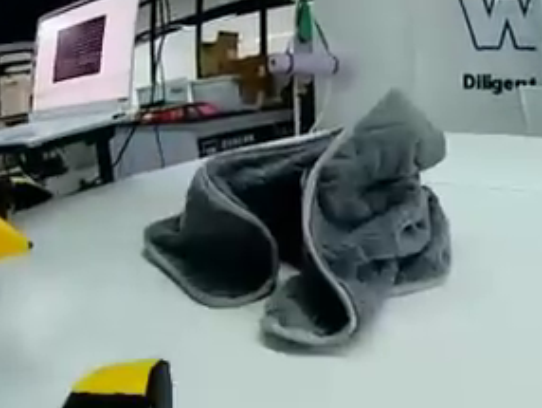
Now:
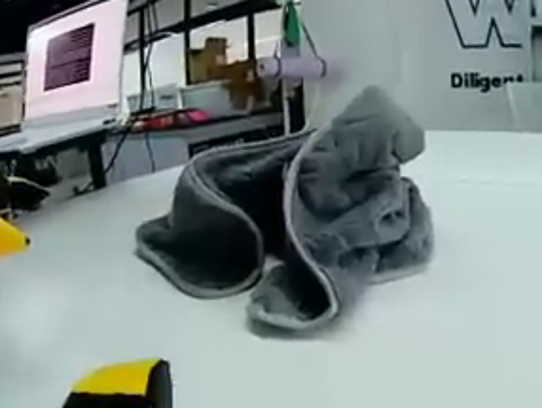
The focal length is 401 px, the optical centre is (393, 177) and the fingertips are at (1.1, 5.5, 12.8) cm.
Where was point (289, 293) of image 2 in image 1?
[305, 306]
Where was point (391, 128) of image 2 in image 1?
[413, 136]
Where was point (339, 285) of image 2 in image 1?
[358, 299]
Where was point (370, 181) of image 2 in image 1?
[392, 191]
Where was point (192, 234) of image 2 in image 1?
[203, 238]
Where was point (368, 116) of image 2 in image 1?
[390, 123]
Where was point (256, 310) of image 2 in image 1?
[270, 323]
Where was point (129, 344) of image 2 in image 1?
[132, 345]
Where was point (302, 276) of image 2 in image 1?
[319, 288]
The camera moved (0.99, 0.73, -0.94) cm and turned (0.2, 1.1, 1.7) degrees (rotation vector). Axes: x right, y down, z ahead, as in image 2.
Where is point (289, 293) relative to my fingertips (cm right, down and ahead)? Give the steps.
In image 1: (305, 306)
Lens distortion: small
Corrected for the turn = (305, 306) rotated by (-0.2, -1.1, -1.7) degrees = (301, 311)
Shift in y = 311 - 293 = 18 px
Pixels from centre = 311 - 177 = 134 px
Depth = (focal length · move down - pixels from centre · move ahead) / shift = (401 · 0.73 - 134 · (-0.94)) / 18 = (292.73 - (-125.96)) / 18 = 418.69 / 18 = 23.3 cm
Right of the camera ≈ -6.4 cm
Down from the camera ≈ 7.1 cm
From the fingertips = (right, down, depth) - fingertips = (-6.4, 7.1, 23.3) - (1.1, 5.5, 12.8) = (-7.5, 1.6, 10.5) cm
If I closed now, would that point be between the fingertips? no
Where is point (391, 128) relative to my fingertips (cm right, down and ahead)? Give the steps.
In image 1: (413, 136)
Lens distortion: small
Corrected for the turn = (413, 136) rotated by (-0.2, -1.1, -1.7) degrees = (404, 137)
Shift in x = 404 - 391 = 13 px
Pixels from centre = 404 - 393 = 11 px
Depth = (focal length · move right - pixels from centre · move ahead) / shift = (401 · 0.99 - 11 · (-0.94)) / 13 = (396.99 - (-10.34)) / 13 = 407.33 / 13 = 31.3 cm
Right of the camera = (x - centre x) · depth / focal length = (391 - 393) · 31.3 / 401 = -0.2 cm
Down from the camera = (y - centre y) · depth / focal length = (128 - 177) · 31.3 / 401 = -3.8 cm
From the fingertips = (right, down, depth) - fingertips = (-0.2, -3.8, 31.3) - (1.1, 5.5, 12.8) = (-1.3, -9.3, 18.5) cm
If I closed now, would that point be between the fingertips? no
